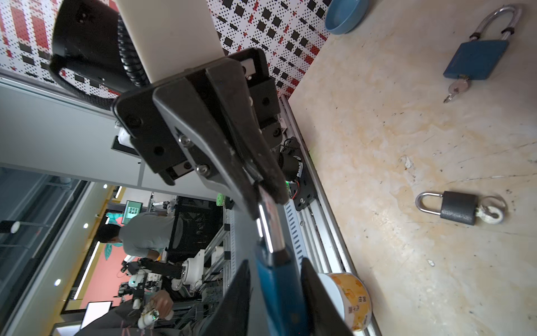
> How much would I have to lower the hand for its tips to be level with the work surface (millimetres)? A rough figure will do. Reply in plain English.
The tips are 250 mm up.
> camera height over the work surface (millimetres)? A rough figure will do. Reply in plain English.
It's 307 mm up.
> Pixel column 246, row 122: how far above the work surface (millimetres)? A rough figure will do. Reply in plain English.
Its height is 279 mm.
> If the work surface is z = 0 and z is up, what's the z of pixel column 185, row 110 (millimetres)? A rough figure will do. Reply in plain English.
It's 304 mm up.
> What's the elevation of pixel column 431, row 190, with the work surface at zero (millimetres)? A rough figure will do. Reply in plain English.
It's 0 mm up.
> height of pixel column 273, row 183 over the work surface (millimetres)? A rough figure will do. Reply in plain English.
It's 270 mm up.
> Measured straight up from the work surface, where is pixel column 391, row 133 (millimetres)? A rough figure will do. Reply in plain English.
It's 0 mm up.
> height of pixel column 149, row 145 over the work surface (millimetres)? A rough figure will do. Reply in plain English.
It's 317 mm up.
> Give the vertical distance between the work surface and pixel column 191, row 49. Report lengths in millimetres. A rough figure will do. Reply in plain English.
It's 309 mm up.
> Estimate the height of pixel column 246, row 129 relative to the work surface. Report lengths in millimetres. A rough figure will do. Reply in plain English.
Its height is 279 mm.
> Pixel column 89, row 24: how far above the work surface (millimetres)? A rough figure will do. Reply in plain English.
Its height is 374 mm.
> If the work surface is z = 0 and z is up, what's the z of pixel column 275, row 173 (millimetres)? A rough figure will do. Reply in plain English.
It's 270 mm up.
